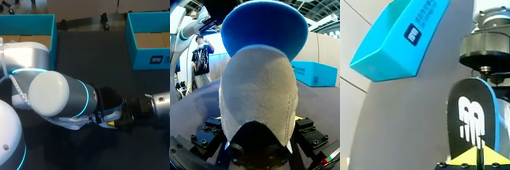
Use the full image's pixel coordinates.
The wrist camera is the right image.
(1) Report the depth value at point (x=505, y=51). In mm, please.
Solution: approx. 146 millimetres
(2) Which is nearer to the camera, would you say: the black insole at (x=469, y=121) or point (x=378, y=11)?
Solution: the black insole at (x=469, y=121)
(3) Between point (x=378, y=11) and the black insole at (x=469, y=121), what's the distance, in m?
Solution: approx. 2.320 metres
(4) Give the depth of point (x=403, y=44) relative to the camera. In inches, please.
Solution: approx. 17.6 inches
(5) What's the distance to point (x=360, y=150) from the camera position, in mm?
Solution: approx. 538 millimetres
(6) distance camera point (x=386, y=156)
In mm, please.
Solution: approx. 419 millimetres
